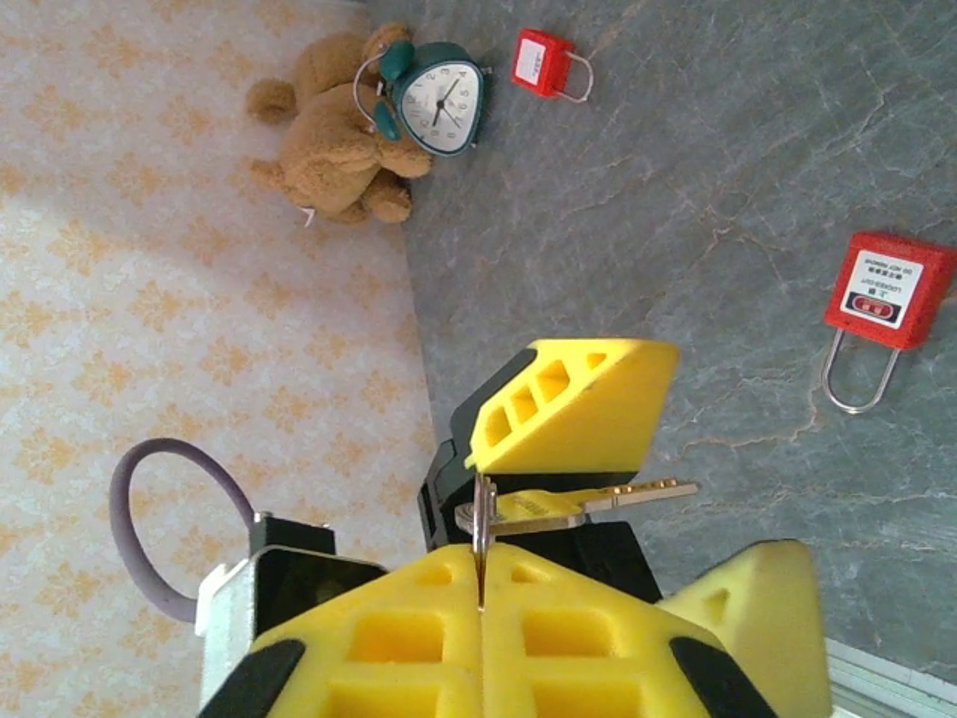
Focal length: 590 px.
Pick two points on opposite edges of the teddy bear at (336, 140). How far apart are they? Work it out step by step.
Actual span ~ 20.9 cm
Edge pixels: (320, 40), (350, 223)
Apparent span = sqrt((350 - 320)**2 + (223 - 40)**2) = 185 px
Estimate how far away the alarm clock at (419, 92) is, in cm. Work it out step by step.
Actual span ~ 7.9 cm
Edge pixels: (407, 132), (436, 42)
Apparent span = sqrt((436 - 407)**2 + (132 - 42)**2) = 95 px
Distance = focal length * actual span / apparent span = 590 * 7.9 / 95 = 49.1 cm
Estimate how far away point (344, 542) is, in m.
0.747
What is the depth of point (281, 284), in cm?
72.0
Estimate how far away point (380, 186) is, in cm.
67.1
